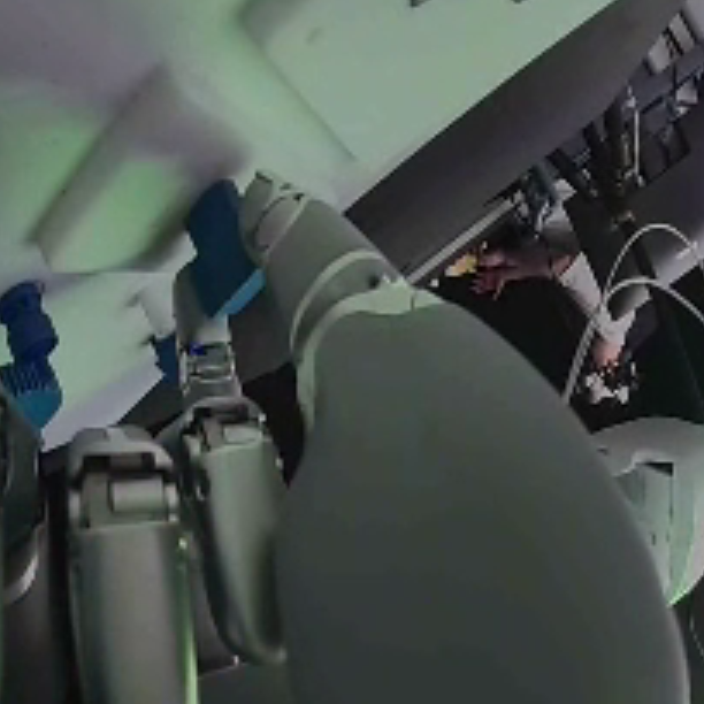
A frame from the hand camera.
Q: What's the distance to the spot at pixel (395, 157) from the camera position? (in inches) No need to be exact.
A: The depth is 8 inches.
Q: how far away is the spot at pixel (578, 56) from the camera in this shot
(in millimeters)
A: Around 273 millimeters.
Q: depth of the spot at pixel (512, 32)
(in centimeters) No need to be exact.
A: Close to 16 centimeters.
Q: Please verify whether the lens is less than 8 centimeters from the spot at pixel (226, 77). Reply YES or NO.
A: NO
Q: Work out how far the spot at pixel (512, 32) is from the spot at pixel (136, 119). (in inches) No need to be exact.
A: My estimate is 6 inches.
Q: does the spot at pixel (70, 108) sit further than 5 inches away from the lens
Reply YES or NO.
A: NO
